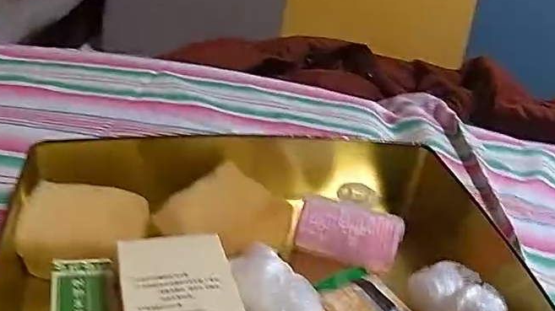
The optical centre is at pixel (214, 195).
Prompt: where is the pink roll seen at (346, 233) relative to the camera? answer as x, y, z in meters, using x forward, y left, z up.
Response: (0.299, -0.083, -0.009)

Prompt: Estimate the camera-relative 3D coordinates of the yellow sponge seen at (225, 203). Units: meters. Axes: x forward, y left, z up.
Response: (0.305, -0.011, 0.009)

